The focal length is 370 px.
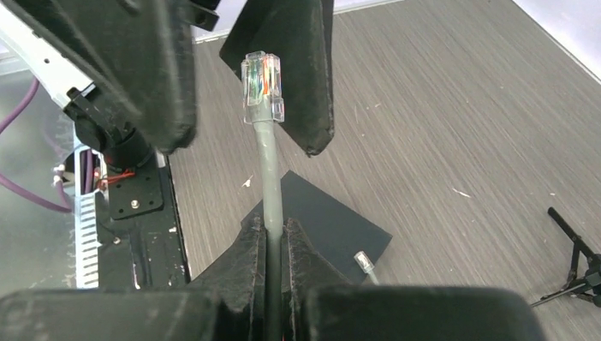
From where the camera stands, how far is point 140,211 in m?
0.475

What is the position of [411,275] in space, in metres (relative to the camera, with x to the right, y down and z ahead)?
(0.132, 0.126, 0.445)

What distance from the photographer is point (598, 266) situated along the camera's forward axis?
38.7cm

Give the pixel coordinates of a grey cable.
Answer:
(271, 176)

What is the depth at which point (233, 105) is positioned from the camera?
1.935 ft

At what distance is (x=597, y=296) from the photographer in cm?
37.8

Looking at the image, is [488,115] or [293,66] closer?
[293,66]

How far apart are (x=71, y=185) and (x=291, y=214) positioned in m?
0.315

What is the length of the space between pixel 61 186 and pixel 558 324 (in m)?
0.644

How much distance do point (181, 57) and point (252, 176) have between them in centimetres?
43.3

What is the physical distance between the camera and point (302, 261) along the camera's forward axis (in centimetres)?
9.5

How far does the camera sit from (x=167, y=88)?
0.088 meters

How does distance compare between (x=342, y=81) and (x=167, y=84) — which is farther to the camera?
(x=342, y=81)

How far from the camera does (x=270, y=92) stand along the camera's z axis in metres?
0.118

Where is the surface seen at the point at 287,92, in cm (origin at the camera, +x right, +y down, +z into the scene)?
(-0.6, -3.3, 15.5)

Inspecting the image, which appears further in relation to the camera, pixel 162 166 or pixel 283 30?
pixel 162 166

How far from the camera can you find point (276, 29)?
159 mm

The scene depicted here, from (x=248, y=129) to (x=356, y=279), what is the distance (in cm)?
27.5
